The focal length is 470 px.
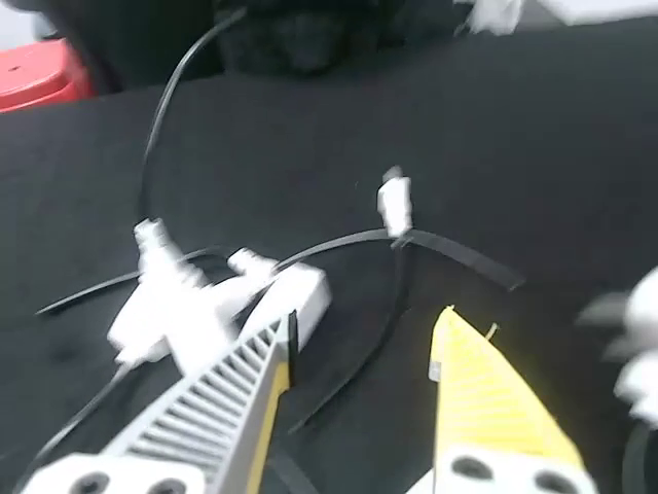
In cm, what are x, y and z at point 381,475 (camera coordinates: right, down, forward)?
(2.8, 10.4, 20.8)

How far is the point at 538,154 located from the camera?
33.1 centimetres

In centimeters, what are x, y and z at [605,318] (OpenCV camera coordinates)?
(15.0, 4.1, 24.6)

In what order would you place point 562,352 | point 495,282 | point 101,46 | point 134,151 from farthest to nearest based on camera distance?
point 101,46 → point 134,151 → point 495,282 → point 562,352

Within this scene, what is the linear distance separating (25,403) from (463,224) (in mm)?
269

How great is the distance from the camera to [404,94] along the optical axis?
0.391 m

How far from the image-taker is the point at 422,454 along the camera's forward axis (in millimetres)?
212

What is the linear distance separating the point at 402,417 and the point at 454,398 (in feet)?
0.439

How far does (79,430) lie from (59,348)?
54mm

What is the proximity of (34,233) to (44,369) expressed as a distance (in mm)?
113

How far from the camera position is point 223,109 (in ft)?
1.314

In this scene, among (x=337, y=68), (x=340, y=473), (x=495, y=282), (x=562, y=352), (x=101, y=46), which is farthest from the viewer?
(x=101, y=46)

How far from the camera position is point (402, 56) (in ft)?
1.401

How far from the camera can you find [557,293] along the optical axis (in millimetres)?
258

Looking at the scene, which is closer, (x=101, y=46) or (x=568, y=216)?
(x=568, y=216)

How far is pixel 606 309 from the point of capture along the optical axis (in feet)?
0.818

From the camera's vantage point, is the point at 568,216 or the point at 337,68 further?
the point at 337,68

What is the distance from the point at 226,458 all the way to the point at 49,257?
0.930ft

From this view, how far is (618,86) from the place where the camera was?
37.2 cm

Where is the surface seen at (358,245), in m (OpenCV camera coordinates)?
(0.025, 0.003, 0.293)

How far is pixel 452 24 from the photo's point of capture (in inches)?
17.74

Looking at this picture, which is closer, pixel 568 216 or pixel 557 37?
pixel 568 216

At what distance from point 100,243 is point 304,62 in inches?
9.11
